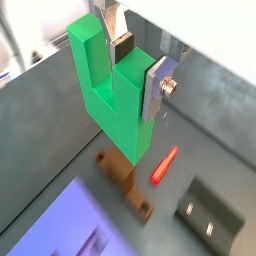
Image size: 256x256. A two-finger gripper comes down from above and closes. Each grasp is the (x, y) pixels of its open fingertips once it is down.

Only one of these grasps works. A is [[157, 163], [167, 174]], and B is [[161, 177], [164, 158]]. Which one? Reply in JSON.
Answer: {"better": "A", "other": "too_narrow"}

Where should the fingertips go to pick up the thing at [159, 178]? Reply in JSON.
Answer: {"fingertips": [[158, 159], [171, 172]]}

